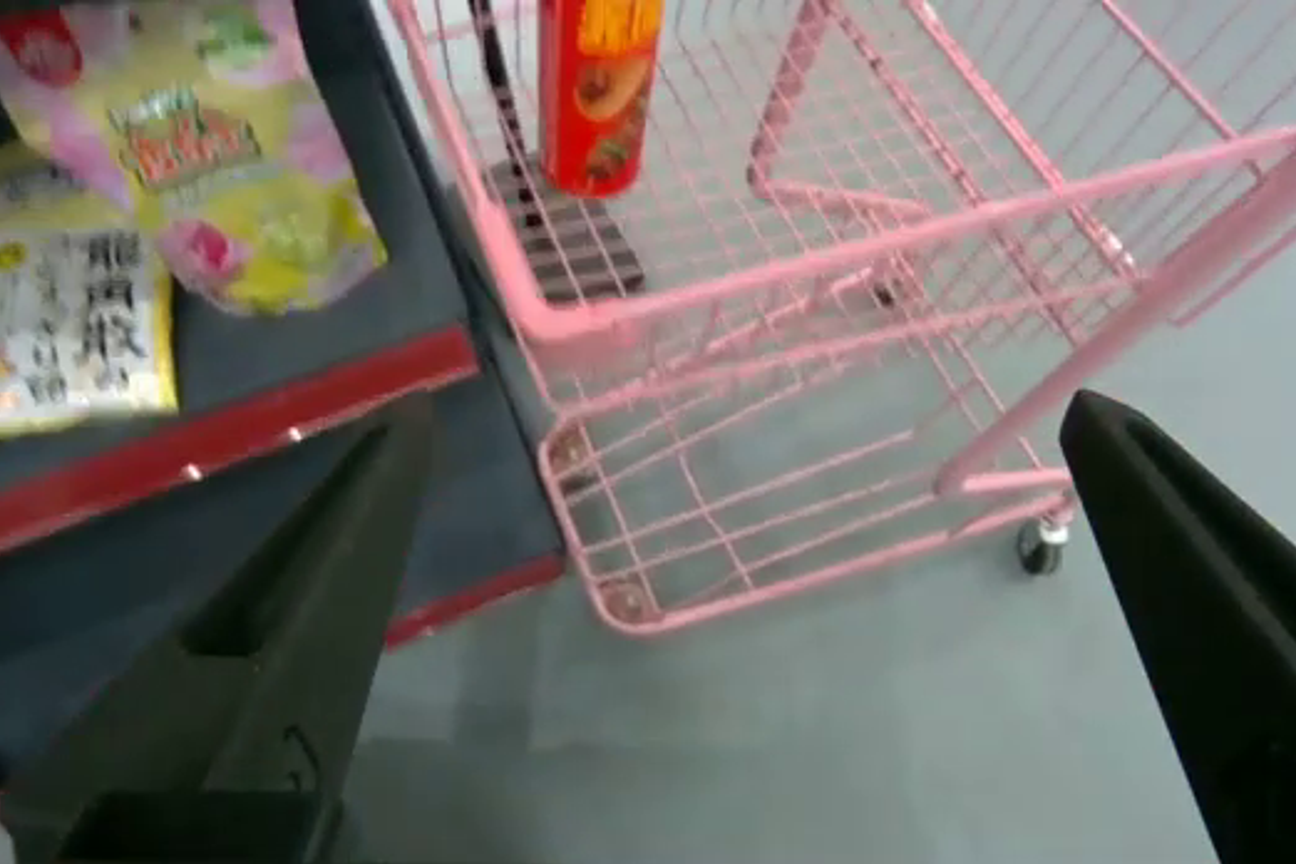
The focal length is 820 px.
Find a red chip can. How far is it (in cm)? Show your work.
Location: (599, 88)
Edge pixels: (542, 99), (649, 99)
Apparent span = 649 - 542 = 107 px
Actual span ≈ 6.1 cm
Depth = focal length · actual span / apparent span = 820 · 6.1 / 107 = 46.7 cm
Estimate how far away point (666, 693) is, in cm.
100.1
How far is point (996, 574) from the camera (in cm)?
108.2
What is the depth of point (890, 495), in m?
1.07
